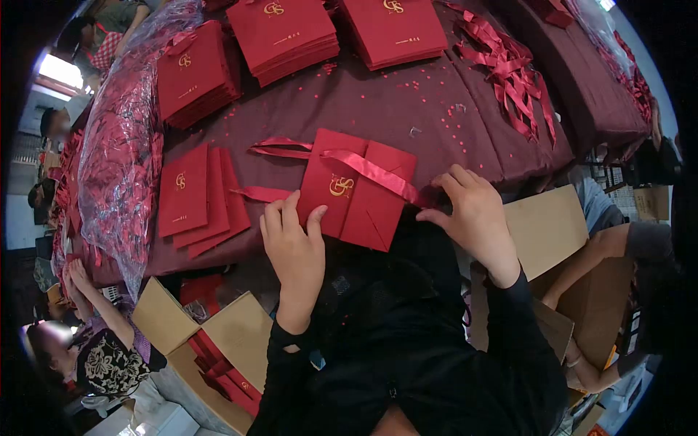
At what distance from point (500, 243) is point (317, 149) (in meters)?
0.260

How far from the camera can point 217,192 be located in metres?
0.297

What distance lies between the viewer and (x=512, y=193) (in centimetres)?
45.8

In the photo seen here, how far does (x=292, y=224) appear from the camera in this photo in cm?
25.3

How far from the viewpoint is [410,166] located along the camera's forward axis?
0.957 feet

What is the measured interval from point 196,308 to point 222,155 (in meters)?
1.425

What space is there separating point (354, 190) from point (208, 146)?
0.255m

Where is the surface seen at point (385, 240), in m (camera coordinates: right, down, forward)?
(0.050, 0.030, 0.302)

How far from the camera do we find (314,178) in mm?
296

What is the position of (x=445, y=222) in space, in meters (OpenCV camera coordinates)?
(0.118, 0.004, 0.255)

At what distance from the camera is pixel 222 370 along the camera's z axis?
0.537 meters

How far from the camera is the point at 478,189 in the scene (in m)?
0.220

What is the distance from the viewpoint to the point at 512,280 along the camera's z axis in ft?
0.742

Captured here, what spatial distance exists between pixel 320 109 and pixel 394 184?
0.519ft

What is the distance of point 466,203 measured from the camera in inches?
8.50

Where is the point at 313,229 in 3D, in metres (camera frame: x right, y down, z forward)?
(-0.045, 0.014, 0.284)

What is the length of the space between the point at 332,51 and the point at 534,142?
36.9cm

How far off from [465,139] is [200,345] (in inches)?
37.39
